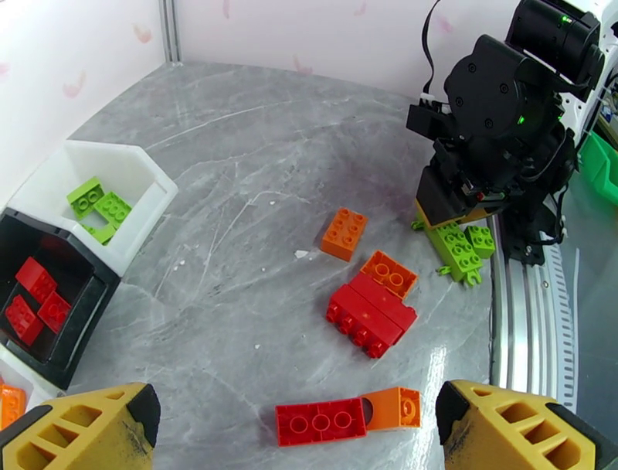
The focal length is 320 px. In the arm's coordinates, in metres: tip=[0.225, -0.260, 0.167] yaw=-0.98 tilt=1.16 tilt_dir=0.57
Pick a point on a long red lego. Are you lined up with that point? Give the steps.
Long red lego: at (320, 422)
Where the gripper would land if lowered straight down: (295, 436)
Gap right in the picture ≈ 0.018 m
Gap up in the picture ≈ 0.011 m
Picture right, in the arm's axes = (cos(yaw), sin(yaw)) = (cos(-0.98), sin(-0.98)) = (0.557, -0.830)
Picture up, in the arm's axes = (-sin(yaw), cos(yaw)) = (0.830, 0.557)
Move = gap right × picture right + gap up × picture up = 0.018 × (0.557, -0.830) + 0.011 × (0.830, 0.557) = (0.019, -0.009) m
Target = tip + move = (0.225, -0.260) + (0.019, -0.009) = (0.244, -0.269) m
Length of the move = √(0.019² + (-0.009)²) = 0.021 m
Lined up (within 0.02 m)? 0.021 ≥ 0.02, so no
